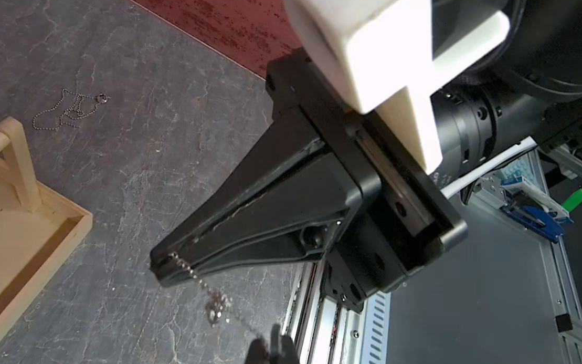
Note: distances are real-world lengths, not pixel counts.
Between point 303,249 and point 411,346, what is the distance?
491 mm

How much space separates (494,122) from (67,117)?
0.551 m

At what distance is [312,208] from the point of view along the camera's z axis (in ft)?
0.432

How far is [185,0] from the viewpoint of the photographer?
0.720m

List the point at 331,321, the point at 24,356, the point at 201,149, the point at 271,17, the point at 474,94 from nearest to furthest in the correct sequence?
1. the point at 474,94
2. the point at 24,356
3. the point at 331,321
4. the point at 201,149
5. the point at 271,17

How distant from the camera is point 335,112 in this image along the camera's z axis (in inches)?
5.71

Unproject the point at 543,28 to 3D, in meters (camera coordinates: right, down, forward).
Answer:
(0.092, -0.053, 0.132)

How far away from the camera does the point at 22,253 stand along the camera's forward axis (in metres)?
0.404

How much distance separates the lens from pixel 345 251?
0.555 feet

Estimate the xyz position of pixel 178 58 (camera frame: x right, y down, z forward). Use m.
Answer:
(-0.220, -0.226, 0.663)

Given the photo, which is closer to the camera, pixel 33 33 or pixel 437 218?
pixel 437 218

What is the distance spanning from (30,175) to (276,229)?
1.253 feet

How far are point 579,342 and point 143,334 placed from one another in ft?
2.587

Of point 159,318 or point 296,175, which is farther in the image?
point 159,318

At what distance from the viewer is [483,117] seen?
6.73 inches

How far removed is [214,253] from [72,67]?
56.7 cm

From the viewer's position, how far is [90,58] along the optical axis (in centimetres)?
57.3

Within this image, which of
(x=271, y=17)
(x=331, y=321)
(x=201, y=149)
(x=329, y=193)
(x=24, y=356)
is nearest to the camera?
(x=329, y=193)

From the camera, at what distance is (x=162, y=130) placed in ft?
1.869

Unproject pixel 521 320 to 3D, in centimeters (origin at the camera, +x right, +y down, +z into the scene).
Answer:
(42.8, 23.8, 70.7)

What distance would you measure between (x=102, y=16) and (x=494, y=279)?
2.928 feet

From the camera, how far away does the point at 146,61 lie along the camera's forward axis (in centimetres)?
62.3

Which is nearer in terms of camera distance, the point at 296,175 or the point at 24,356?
the point at 296,175
